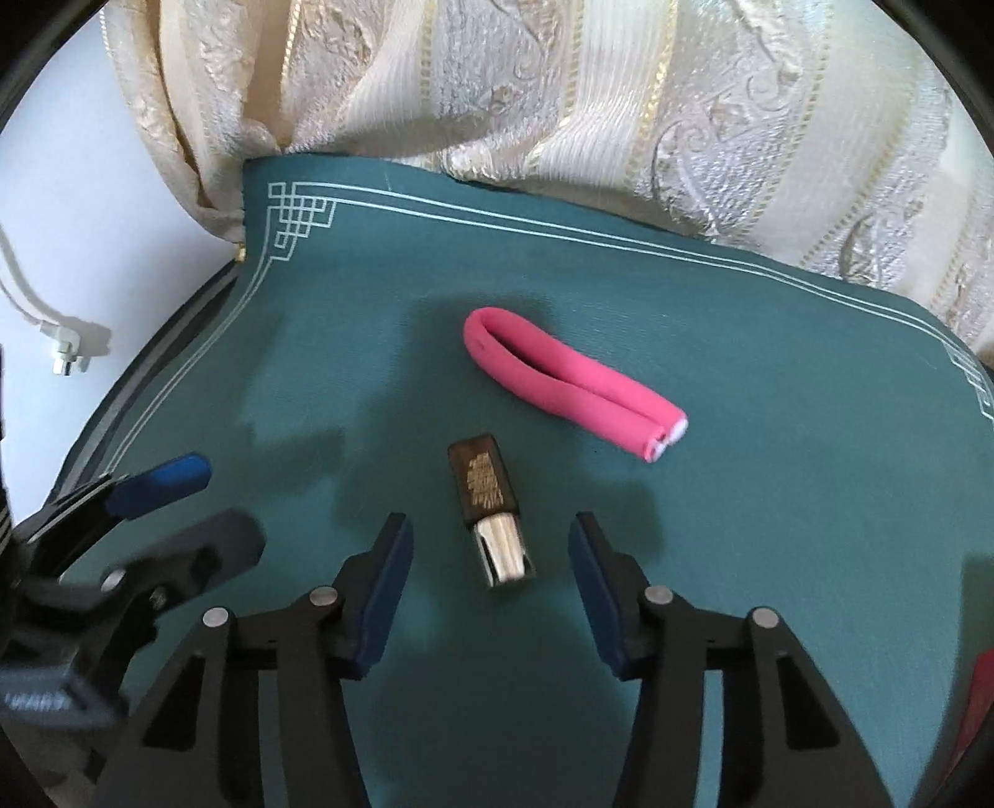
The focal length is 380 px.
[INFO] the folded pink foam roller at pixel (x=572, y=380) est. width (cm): 3.0
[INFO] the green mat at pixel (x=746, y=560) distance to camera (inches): 4.5
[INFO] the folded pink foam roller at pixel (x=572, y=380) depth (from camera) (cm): 16.3
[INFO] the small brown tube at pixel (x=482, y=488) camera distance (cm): 13.4
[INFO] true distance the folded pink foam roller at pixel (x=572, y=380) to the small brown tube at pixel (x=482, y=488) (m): 0.064
